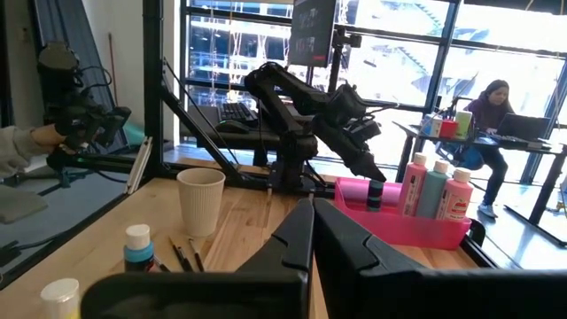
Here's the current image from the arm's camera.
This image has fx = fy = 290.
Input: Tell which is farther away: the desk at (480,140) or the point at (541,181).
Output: The point at (541,181)
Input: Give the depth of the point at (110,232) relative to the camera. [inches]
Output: 19.6 in
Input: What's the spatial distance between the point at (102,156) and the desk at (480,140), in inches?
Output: 94.2 in
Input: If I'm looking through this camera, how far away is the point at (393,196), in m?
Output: 0.732 m
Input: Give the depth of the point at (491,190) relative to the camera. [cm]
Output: 282.5 cm
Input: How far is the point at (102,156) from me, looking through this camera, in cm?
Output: 77.7 cm
